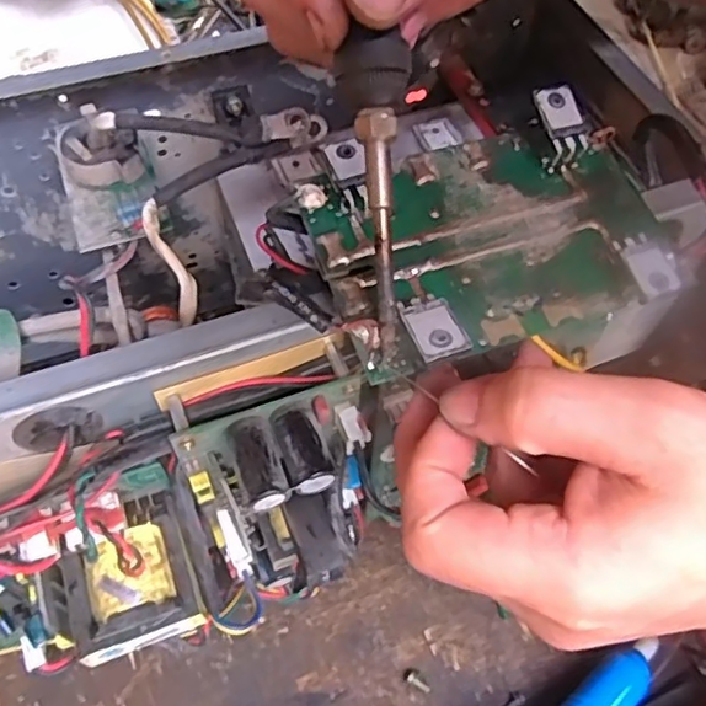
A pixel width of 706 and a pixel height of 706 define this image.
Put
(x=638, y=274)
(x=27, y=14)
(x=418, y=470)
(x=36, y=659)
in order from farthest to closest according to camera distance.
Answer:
1. (x=27, y=14)
2. (x=36, y=659)
3. (x=638, y=274)
4. (x=418, y=470)

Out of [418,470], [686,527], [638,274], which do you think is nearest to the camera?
[686,527]

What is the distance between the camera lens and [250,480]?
0.241m

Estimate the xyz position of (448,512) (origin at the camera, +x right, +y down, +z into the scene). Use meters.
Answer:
(0.027, 0.044, 0.195)

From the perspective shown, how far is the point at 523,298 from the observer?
0.240 m

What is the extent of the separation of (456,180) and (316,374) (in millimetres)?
91

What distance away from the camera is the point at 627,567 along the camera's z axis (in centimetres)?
17.4

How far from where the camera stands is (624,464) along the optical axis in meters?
0.185

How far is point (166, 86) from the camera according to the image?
0.363 metres

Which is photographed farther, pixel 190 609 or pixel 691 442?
pixel 190 609

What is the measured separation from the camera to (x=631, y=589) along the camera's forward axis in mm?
174

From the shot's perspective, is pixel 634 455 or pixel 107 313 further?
pixel 107 313

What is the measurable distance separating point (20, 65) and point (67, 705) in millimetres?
476

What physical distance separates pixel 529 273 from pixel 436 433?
73mm

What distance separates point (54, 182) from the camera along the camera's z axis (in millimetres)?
385

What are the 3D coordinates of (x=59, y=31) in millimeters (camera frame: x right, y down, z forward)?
(-235, -258, 559)

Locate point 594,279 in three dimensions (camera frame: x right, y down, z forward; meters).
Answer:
(0.085, -0.026, 0.246)

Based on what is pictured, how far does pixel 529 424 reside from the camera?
190 millimetres

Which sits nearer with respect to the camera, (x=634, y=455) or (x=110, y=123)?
(x=634, y=455)

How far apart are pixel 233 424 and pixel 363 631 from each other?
0.199 meters

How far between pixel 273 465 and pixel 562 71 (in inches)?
10.63

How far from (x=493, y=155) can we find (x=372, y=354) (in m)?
0.100

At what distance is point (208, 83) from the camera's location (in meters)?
0.370
